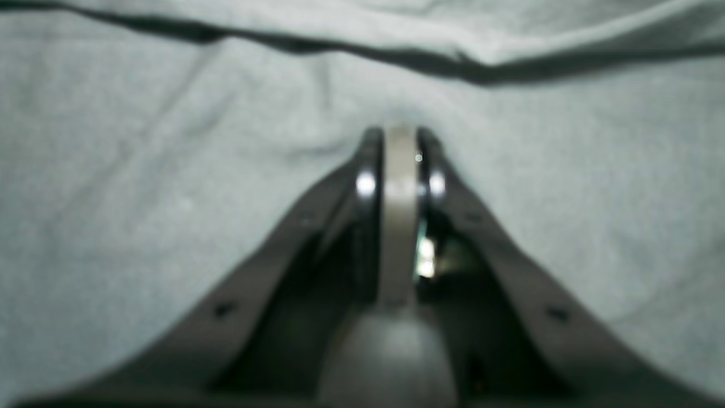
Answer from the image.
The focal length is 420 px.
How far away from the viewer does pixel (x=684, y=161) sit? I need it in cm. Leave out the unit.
12.1
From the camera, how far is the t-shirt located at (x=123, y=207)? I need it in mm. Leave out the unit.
138
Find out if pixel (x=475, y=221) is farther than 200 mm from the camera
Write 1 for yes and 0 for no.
0
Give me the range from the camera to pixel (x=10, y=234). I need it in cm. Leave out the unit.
14.3
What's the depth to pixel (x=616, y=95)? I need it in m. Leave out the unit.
0.126
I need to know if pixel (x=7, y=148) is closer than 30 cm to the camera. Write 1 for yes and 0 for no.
1
